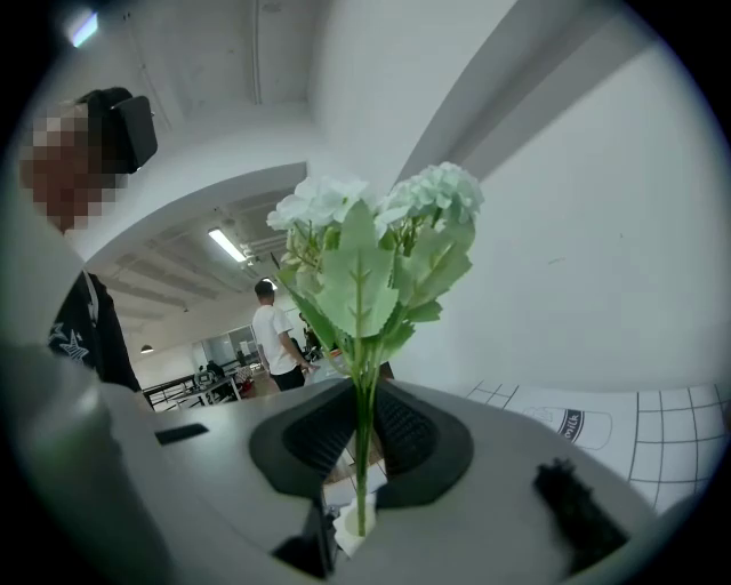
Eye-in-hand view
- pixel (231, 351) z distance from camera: 423.7 cm
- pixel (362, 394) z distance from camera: 9.8 cm
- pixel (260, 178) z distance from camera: 95.1 cm
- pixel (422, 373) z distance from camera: 75.7 cm
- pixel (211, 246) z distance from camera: 251.4 cm
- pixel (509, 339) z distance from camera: 47.1 cm
